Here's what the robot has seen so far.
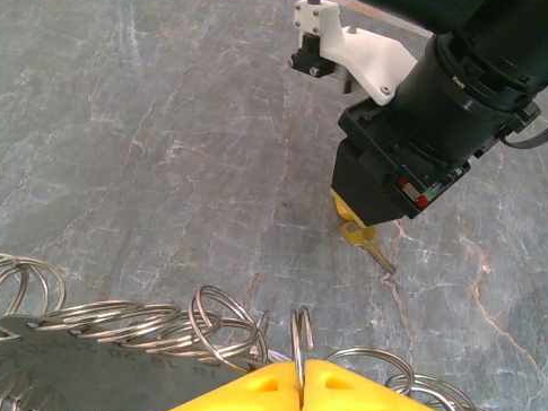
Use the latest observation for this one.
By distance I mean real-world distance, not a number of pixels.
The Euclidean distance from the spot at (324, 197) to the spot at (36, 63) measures 28.8 cm.
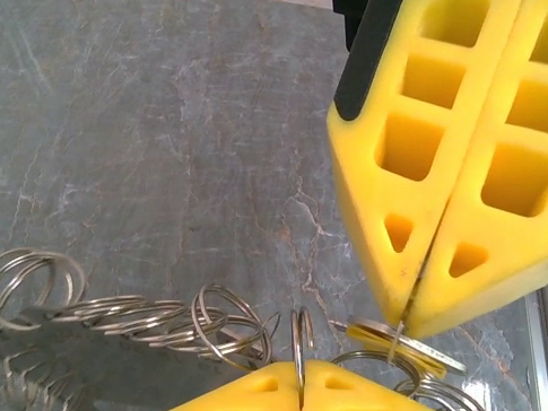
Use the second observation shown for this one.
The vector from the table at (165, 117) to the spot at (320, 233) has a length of 18.0 cm.
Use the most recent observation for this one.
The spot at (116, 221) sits 32.3 cm from the camera.
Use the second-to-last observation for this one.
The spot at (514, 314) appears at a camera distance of 29.6 cm.
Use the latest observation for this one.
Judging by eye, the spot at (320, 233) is 32.0 cm from the camera.
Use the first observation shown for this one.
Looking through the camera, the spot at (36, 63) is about 41.2 cm away.
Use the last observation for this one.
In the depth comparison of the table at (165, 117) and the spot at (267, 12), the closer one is the table at (165, 117).
